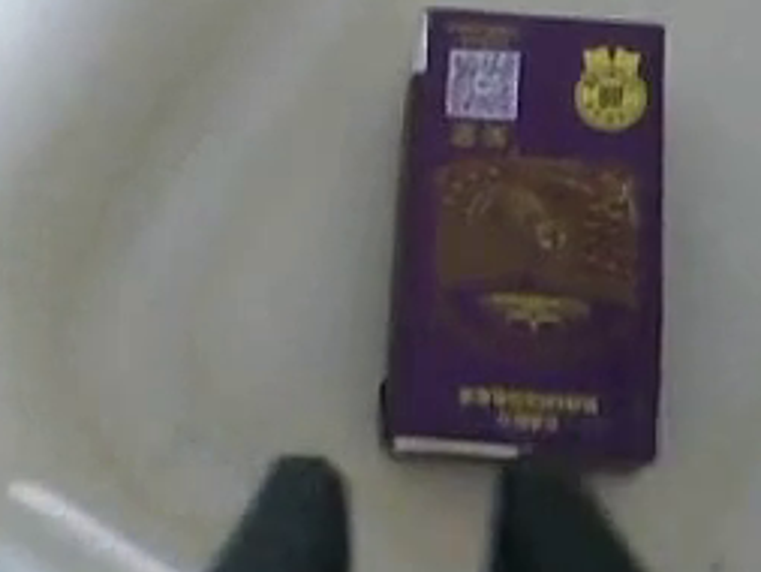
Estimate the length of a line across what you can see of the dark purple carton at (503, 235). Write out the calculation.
Physical span ≈ 4.8 cm
Opposite edges: (399, 229), (660, 246)
Span in pixels = √((660 − 399)² + (246 − 229)²) = 262 px
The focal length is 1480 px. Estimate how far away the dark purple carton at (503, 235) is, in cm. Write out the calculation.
Distance from the camera = focal length × physical span ÷ span in pixels = 1480 × 4.8 ÷ 262 = 27.1 cm
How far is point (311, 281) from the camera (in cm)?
30.2
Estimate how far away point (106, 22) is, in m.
0.262
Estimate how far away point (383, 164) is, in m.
0.309
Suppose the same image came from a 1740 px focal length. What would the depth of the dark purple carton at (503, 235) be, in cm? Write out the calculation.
Distance from the camera = focal length × physical span ÷ span in pixels = 1740 × 4.8 ÷ 262 = 31.9 cm
